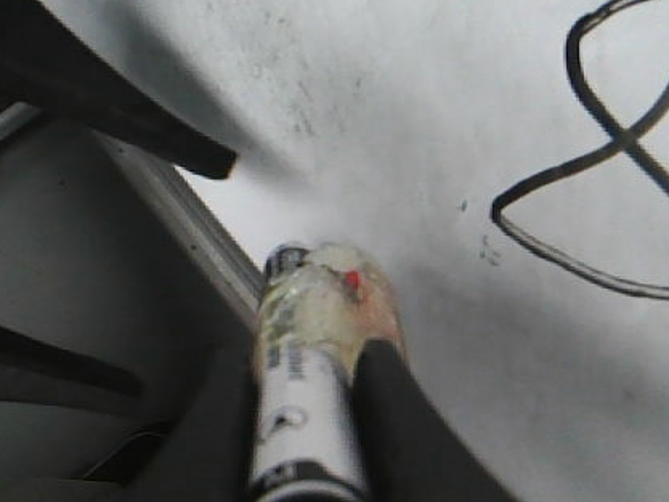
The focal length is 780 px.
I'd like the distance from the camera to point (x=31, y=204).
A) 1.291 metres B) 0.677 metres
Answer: A
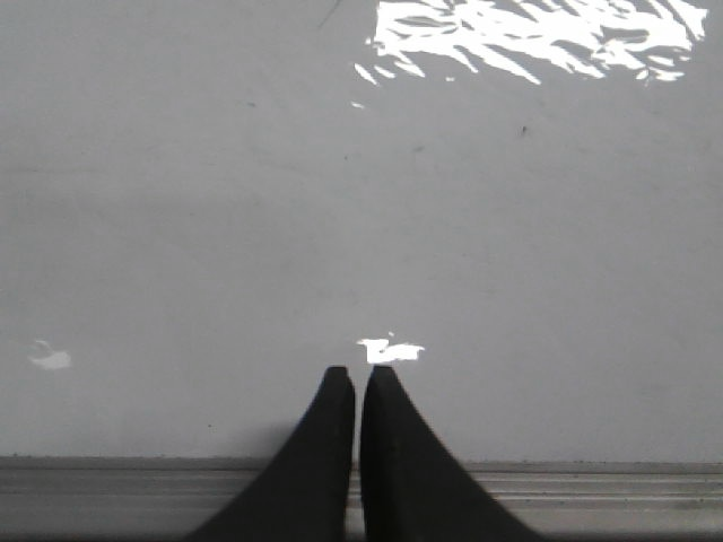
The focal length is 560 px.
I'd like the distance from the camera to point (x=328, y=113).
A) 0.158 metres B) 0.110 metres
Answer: A
